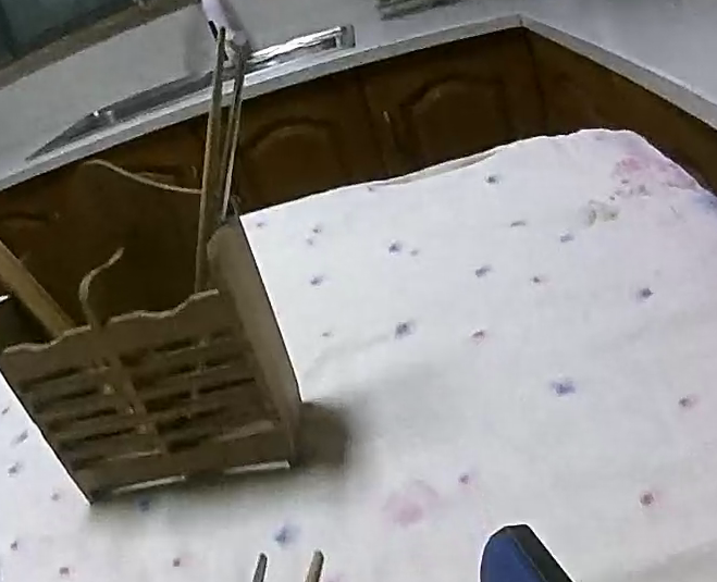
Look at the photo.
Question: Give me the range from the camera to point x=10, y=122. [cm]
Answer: 185.4 centimeters

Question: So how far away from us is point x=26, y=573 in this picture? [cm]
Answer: 33.4 centimeters

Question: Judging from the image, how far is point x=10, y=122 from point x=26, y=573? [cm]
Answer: 189.7 centimeters

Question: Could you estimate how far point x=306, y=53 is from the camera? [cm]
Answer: 141.8 centimeters

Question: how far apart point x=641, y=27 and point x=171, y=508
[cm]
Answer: 92.8 centimeters

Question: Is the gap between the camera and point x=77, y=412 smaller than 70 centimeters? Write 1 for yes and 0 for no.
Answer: 1

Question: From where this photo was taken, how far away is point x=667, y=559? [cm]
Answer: 25.1 centimeters

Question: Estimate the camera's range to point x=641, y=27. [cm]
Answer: 89.9 centimeters

